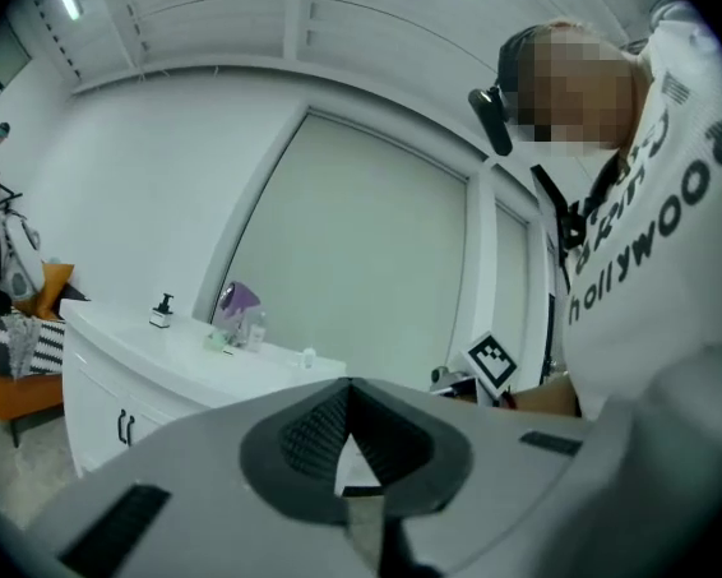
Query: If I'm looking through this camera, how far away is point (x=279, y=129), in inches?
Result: 37.5 in.
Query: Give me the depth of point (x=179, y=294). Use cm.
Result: 70.9 cm.
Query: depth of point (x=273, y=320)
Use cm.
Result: 100.4 cm.
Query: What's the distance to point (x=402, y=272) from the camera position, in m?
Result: 1.275 m.
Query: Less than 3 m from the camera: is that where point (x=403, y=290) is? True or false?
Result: True.
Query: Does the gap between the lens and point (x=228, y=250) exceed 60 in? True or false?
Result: False.
